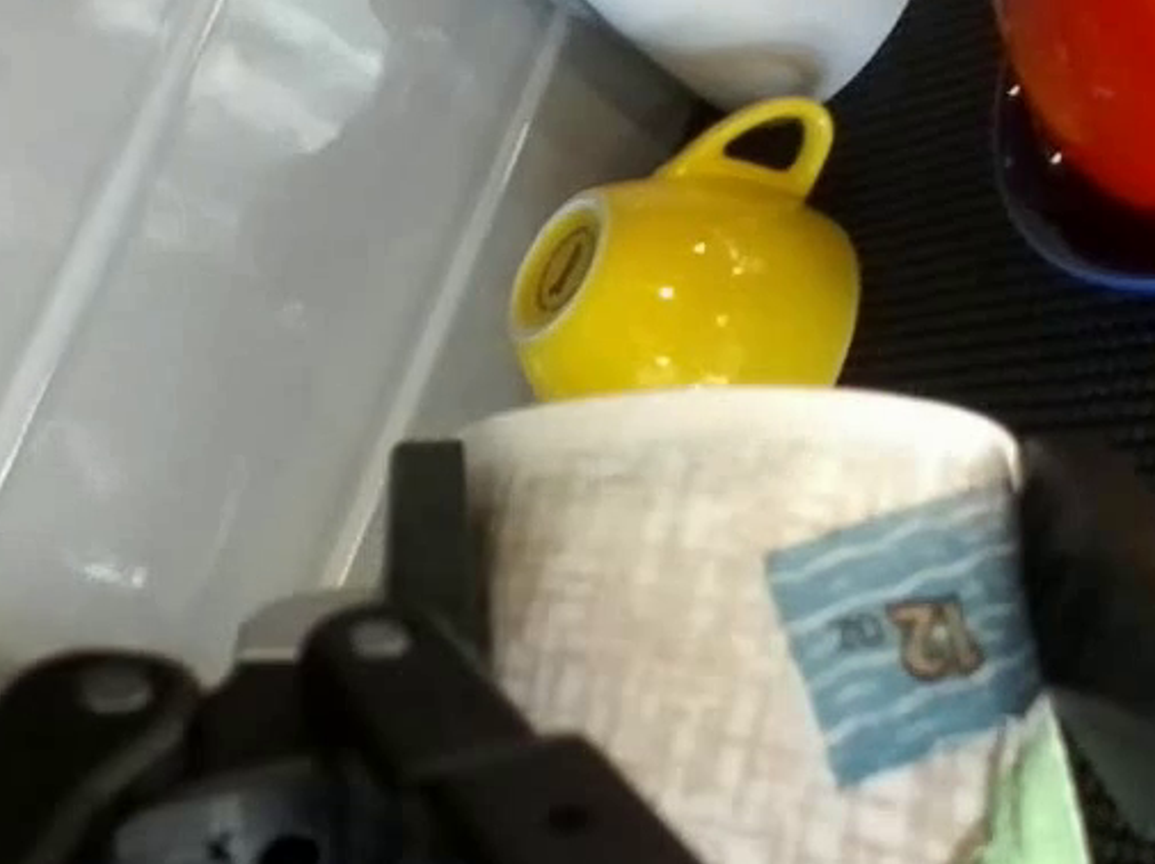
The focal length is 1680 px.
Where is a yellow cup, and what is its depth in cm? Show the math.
Location: (687, 275)
Opposite edges: (528, 256), (845, 239)
Apparent size = sqrt((845 - 528)^2 + (256 - 239)^2) = 317 px
Real size: about 8.2 cm
Distance from the camera = focal length * real size / apparent size = 1680 * 8.2 / 317 = 43.5 cm
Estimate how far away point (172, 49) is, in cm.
47.5
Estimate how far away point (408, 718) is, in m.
0.11
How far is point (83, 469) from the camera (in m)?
0.46
